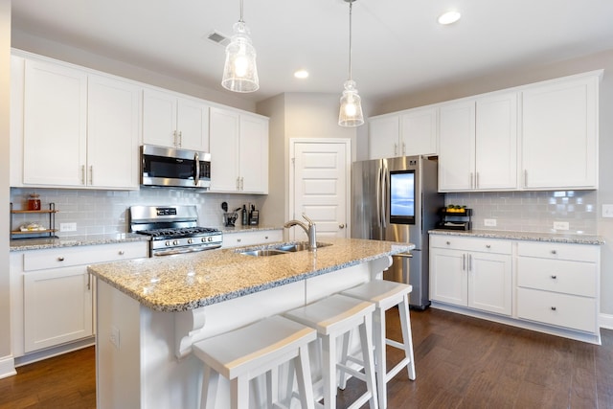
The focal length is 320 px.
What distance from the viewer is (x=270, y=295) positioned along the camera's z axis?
1.70 metres

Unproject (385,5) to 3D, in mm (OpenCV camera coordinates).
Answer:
(598, -1508, 2410)

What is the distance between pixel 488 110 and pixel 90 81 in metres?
4.01

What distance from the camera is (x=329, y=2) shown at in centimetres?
240

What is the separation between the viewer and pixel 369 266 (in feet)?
8.04

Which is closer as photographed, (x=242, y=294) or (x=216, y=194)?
(x=242, y=294)

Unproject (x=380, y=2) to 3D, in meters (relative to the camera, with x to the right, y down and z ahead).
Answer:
(0.55, -1.51, 2.38)

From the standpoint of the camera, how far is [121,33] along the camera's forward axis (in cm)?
281

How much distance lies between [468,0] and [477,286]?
2645mm

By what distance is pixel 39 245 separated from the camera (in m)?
2.34

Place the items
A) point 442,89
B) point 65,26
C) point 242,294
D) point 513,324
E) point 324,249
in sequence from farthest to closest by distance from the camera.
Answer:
point 442,89, point 513,324, point 65,26, point 324,249, point 242,294

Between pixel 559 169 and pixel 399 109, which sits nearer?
pixel 559 169

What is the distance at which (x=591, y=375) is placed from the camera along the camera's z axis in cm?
225

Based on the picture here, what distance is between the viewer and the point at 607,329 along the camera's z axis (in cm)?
310

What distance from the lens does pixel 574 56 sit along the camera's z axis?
10.7 ft

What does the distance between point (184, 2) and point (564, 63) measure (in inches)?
148

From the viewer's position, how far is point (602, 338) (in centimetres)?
288

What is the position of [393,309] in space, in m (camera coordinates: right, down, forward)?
(1.00, 1.21, 3.66)

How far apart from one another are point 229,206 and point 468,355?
320 centimetres

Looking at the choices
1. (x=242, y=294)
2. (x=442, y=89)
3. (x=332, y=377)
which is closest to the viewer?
(x=242, y=294)

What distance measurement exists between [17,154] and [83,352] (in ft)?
5.46

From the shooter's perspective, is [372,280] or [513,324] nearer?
[372,280]

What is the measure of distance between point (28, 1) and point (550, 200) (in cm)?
501
